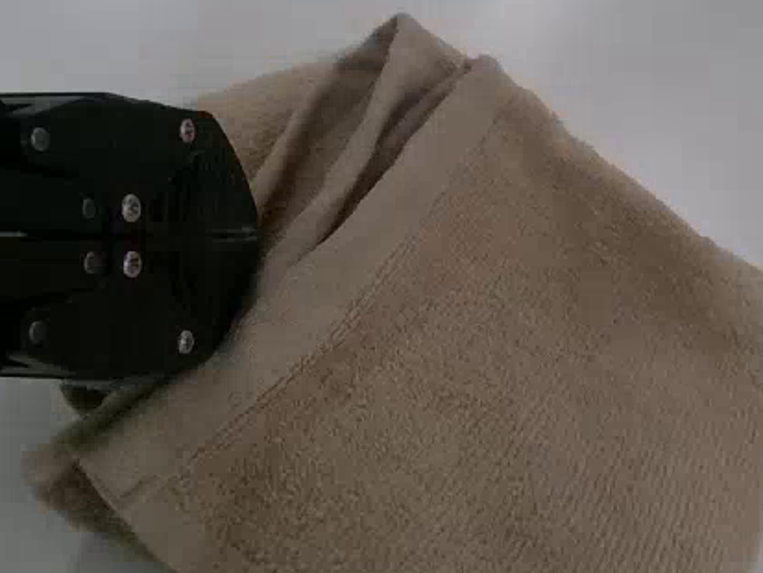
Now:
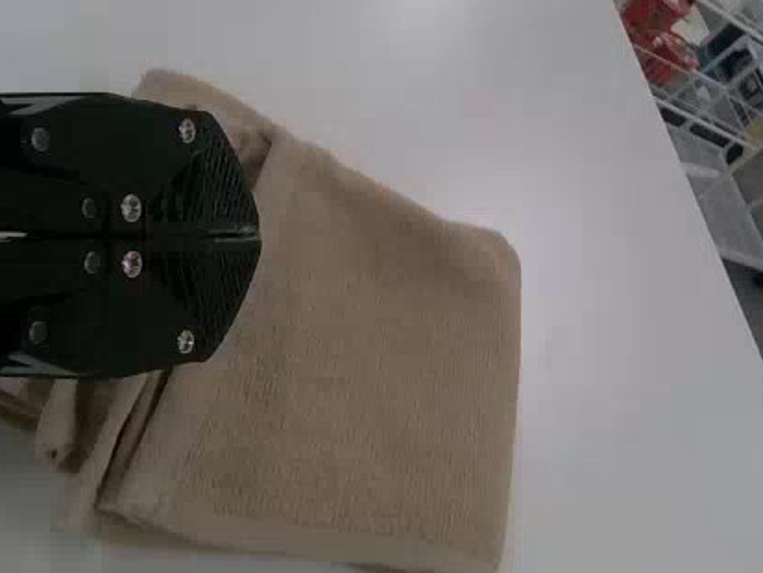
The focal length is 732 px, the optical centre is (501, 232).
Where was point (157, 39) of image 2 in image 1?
[270, 57]
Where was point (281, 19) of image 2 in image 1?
[415, 13]
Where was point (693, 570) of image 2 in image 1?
out of view
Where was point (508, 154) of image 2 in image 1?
[718, 146]
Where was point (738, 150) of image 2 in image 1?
out of view
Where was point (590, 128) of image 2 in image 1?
out of view
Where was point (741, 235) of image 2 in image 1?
out of view
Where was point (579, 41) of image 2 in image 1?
out of view
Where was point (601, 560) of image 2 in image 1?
out of view
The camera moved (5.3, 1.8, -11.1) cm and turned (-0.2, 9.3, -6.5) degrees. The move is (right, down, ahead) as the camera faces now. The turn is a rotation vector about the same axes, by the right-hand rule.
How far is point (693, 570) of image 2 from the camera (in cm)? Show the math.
Match in image 1: out of view, so can't triangulate
Estimated depth ≈ 38.5 cm
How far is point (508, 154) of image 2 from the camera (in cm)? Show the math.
Match in image 1: (718, 146)
Lens distortion: small
Corrected for the turn = (718, 146) rotated by (0.2, -9.3, 6.5) degrees = (602, 164)
Shift in x = 602 − 508 = 94 px
Pixels from centre = 602 − 501 = 101 px
Depth = (focal length × move right − pixels from centre × move ahead) / shift = (732 × 5.3 − 101 × (-11.1)) / 94 = (3879.6 − (-1121.1)) / 94 = 5000.7 / 94 = 53.2 cm
